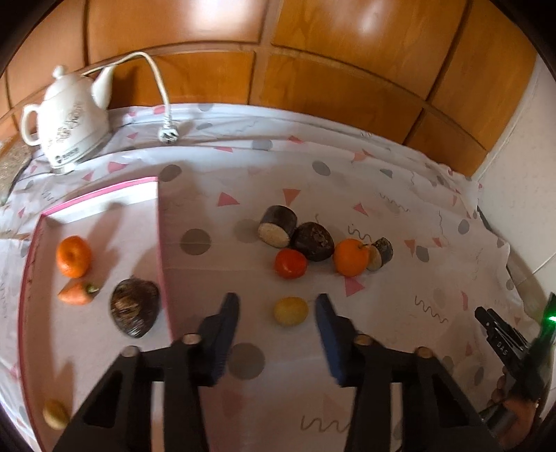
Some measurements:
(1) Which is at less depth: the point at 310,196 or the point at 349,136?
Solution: point at 310,196
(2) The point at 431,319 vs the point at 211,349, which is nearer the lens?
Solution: point at 211,349
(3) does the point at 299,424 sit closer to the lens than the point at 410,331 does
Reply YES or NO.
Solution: YES
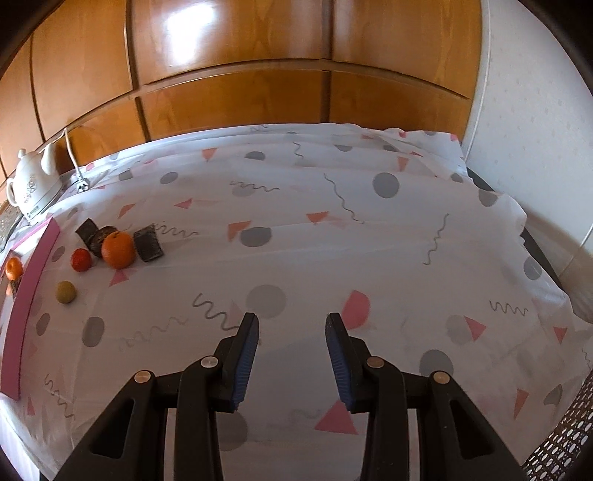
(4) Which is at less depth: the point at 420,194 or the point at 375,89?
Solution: point at 420,194
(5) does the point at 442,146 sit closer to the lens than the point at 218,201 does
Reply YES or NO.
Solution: NO
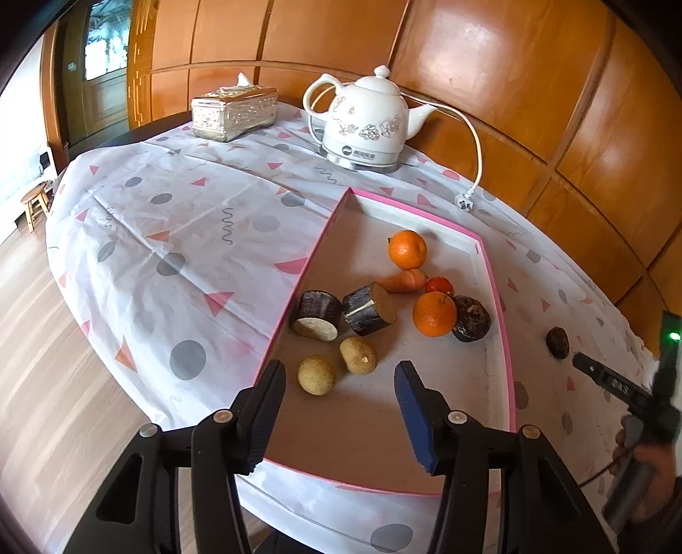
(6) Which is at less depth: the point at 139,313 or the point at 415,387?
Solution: point at 415,387
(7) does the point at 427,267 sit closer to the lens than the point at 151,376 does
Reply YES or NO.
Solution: NO
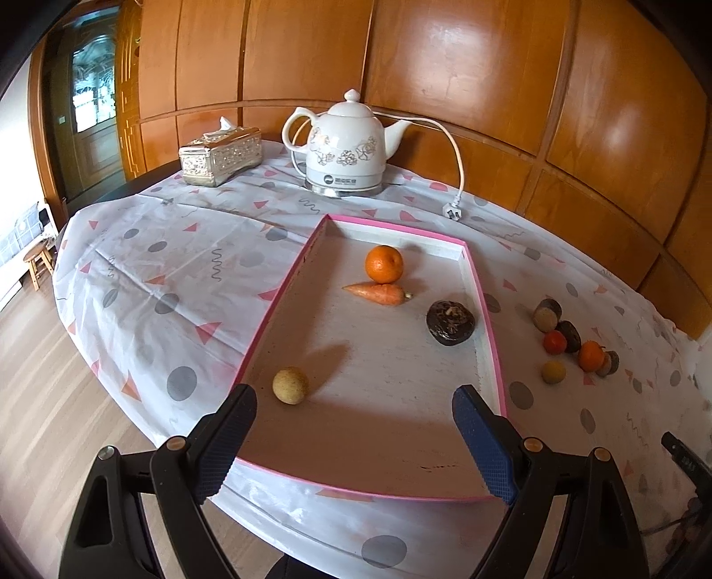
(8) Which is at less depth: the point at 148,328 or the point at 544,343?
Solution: point at 148,328
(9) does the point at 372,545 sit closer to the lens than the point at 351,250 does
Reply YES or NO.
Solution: YES
